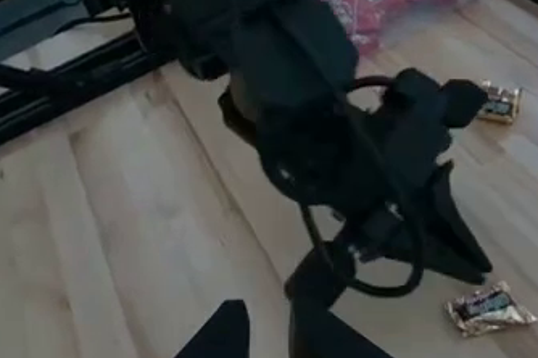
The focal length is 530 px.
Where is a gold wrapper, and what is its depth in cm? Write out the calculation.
Position in the image: (485, 313)
Edge pixels: (456, 325), (516, 303)
Span in pixels = √((516 − 456)² + (325 − 303)²) = 64 px
Actual span ≈ 4.9 cm
Depth = focal length × actual span / span in pixels = 530 × 4.9 / 64 = 40.6 cm
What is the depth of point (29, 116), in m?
0.652
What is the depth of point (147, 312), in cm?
46.5
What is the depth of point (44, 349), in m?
0.471
